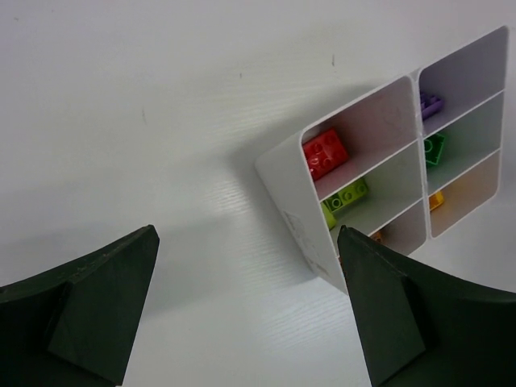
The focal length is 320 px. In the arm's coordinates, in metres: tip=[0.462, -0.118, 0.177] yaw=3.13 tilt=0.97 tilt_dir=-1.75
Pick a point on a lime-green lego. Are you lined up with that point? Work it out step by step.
Lime-green lego: pixel (345, 198)
Spot straight below the gripper: (213, 226)
Offset right in the image: about 0.130 m
Offset up in the image: about 0.027 m
Image right, in the arm's axes = (cos(yaw), sin(yaw)) = (cos(3.13), sin(3.13)) = (-1.000, 0.012)
Image up, in the arm's axes = (-sin(yaw), cos(yaw)) = (-0.012, -1.000)
Move = offset right * image right + offset up * image up = 0.130 * (-1.000, 0.012) + 0.027 * (-0.012, -1.000) = (-0.130, -0.025) m
New position = tip + move = (0.462, -0.118) + (-0.130, -0.025) = (0.332, -0.143) m
Length of the move = sqrt((-0.130)^2 + (-0.025)^2) = 0.132 m
Lined up (within 0.02 m)? 0.132 >= 0.02, so no
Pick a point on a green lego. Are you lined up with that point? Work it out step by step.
Green lego: pixel (434, 148)
Spot straight below the gripper: (213, 226)
Offset right in the image: about 0.218 m
Offset up in the image: about 0.077 m
Image right, in the arm's axes = (cos(yaw), sin(yaw)) = (cos(3.13), sin(3.13)) = (-1.000, 0.012)
Image up, in the arm's axes = (-sin(yaw), cos(yaw)) = (-0.012, -1.000)
Move = offset right * image right + offset up * image up = 0.218 * (-1.000, 0.012) + 0.077 * (-0.012, -1.000) = (-0.219, -0.074) m
New position = tip + move = (0.462, -0.118) + (-0.219, -0.074) = (0.243, -0.192) m
Length of the move = sqrt((-0.219)^2 + (-0.074)^2) = 0.231 m
Lined up (within 0.02 m)? 0.231 >= 0.02, so no
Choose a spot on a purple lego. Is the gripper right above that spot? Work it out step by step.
Purple lego: pixel (430, 105)
Spot straight below the gripper: (213, 226)
Offset right in the image: about 0.202 m
Offset up in the image: about 0.115 m
Image right, in the arm's axes = (cos(yaw), sin(yaw)) = (cos(3.13), sin(3.13)) = (-1.000, 0.012)
Image up, in the arm's axes = (-sin(yaw), cos(yaw)) = (-0.012, -1.000)
Move = offset right * image right + offset up * image up = 0.202 * (-1.000, 0.012) + 0.115 * (-0.012, -1.000) = (-0.203, -0.113) m
New position = tip + move = (0.462, -0.118) + (-0.203, -0.113) = (0.259, -0.231) m
Length of the move = sqrt((-0.203)^2 + (-0.113)^2) = 0.232 m
Lined up (within 0.02 m)? 0.232 >= 0.02, so no
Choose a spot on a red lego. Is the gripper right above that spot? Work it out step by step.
Red lego: pixel (326, 154)
Spot straight below the gripper: (213, 226)
Offset right in the image: about 0.099 m
Offset up in the image: about 0.066 m
Image right, in the arm's axes = (cos(yaw), sin(yaw)) = (cos(3.13), sin(3.13)) = (-1.000, 0.012)
Image up, in the arm's axes = (-sin(yaw), cos(yaw)) = (-0.012, -1.000)
Move = offset right * image right + offset up * image up = 0.099 * (-1.000, 0.012) + 0.066 * (-0.012, -1.000) = (-0.100, -0.065) m
New position = tip + move = (0.462, -0.118) + (-0.100, -0.065) = (0.362, -0.183) m
Length of the move = sqrt((-0.100)^2 + (-0.065)^2) = 0.119 m
Lined up (within 0.02 m)? 0.119 >= 0.02, so no
